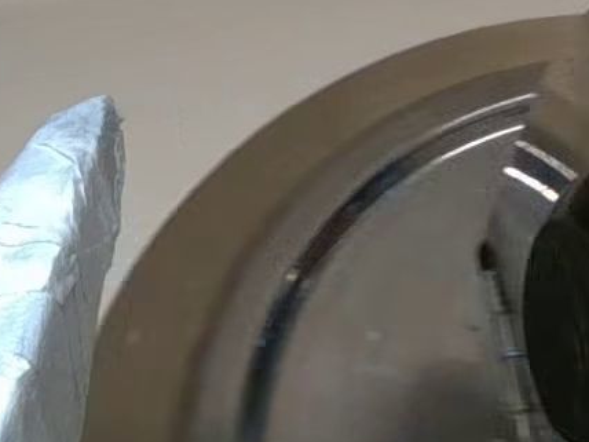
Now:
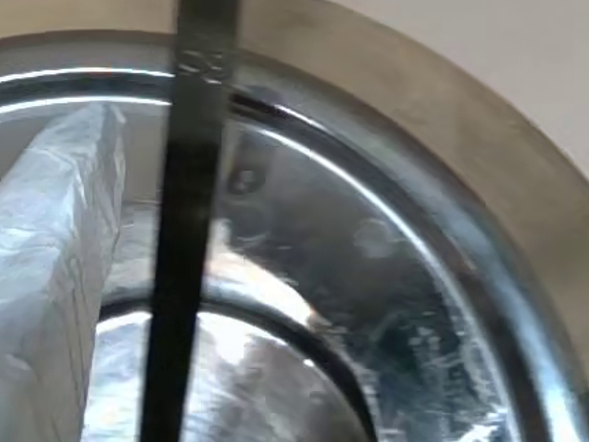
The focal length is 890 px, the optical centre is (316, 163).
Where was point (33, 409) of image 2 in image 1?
on the gripper
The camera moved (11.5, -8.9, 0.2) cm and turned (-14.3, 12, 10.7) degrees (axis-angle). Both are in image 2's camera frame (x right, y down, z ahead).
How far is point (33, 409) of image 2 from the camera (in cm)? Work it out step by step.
Match in image 1: it moves with the camera, so can't triangulate
Depth ≈ 8.0 cm
